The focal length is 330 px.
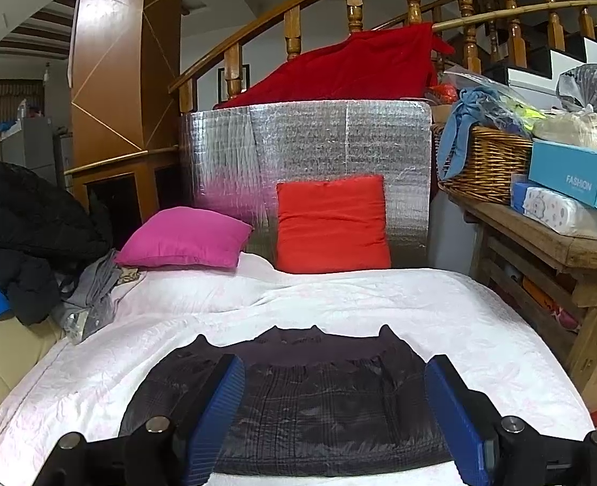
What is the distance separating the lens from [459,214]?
4.083 ft

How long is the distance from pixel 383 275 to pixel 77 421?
0.94 m

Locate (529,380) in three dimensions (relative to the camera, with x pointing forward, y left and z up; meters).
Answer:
(0.496, -0.460, -0.272)

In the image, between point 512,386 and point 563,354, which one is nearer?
point 512,386

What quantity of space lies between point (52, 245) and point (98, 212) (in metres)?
0.36

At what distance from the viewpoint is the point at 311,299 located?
0.92 metres

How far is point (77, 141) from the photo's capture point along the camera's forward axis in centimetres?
122.0

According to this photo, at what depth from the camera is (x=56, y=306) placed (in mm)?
759

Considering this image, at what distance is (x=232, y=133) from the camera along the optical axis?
1276 mm

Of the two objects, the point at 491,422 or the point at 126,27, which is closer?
the point at 491,422

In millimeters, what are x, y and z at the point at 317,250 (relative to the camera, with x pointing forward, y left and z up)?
(1162, -66, -28)

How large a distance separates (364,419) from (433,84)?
116.0cm

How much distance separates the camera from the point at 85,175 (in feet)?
4.05

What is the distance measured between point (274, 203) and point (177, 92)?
867 millimetres

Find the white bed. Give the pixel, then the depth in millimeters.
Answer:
[326,300], 911 millimeters

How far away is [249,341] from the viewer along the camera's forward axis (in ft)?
2.26

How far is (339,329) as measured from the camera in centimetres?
76.0

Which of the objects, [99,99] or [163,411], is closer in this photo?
[163,411]
